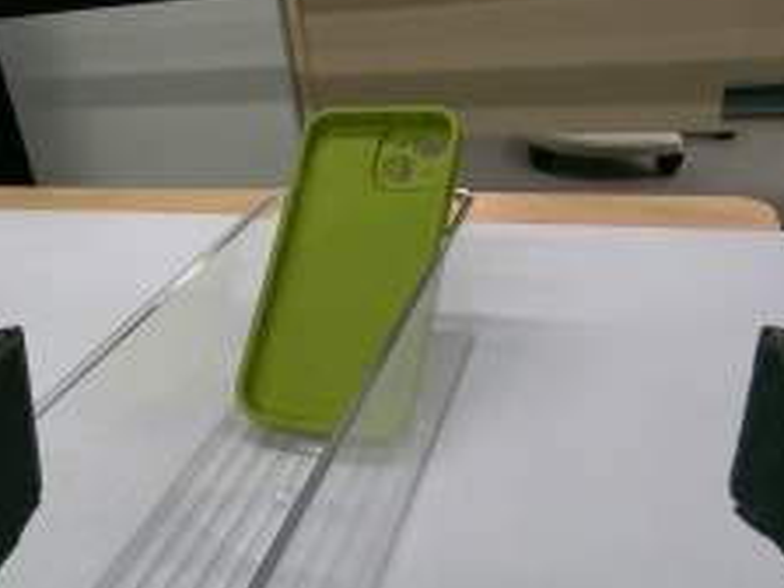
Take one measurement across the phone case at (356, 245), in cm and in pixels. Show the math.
Actual size ≈ 15.2 cm
Edge pixels: (305, 432), (394, 111)
Size in pixels = sqrt((394 - 305)^2 + (432 - 111)^2) = 333 px
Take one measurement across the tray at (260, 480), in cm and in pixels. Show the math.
Actual size ≈ 12.7 cm
Edge pixels: (45, 396), (397, 534)
Size in pixels = sqrt((397 - 45)^2 + (534 - 396)^2) = 378 px
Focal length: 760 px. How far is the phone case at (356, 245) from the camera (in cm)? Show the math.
Depth = focal length * actual size / size in pixels = 760 * 15.2 / 333 = 34.7 cm
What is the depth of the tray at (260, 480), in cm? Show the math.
Depth = focal length * actual size / size in pixels = 760 * 12.7 / 378 = 25.5 cm
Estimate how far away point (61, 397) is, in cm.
24.0
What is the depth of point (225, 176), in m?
1.75
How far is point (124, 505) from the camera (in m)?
0.28
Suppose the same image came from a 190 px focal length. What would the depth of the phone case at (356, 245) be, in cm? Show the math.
Depth = focal length * actual size / size in pixels = 190 * 15.2 / 333 = 8.7 cm
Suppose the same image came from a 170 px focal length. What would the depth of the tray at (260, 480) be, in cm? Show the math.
Depth = focal length * actual size / size in pixels = 170 * 12.7 / 378 = 5.7 cm
